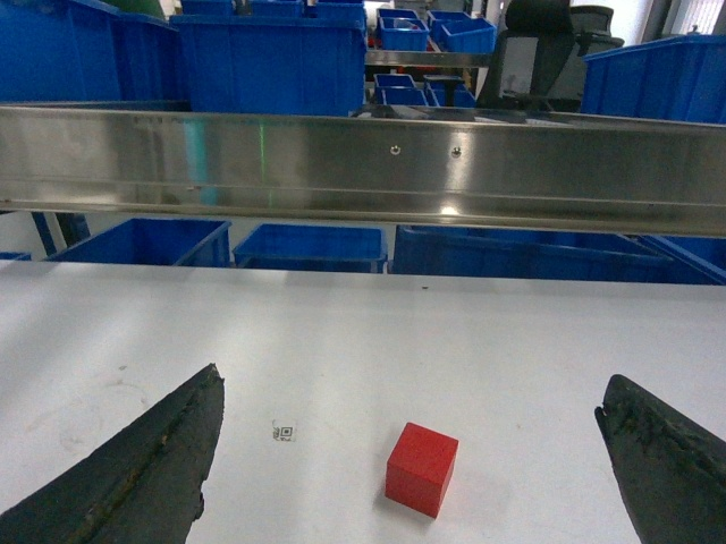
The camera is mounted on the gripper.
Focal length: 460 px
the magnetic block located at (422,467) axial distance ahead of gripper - 11 cm
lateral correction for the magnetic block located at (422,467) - Right
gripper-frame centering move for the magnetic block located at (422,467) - 2 cm to the right; 16 cm down
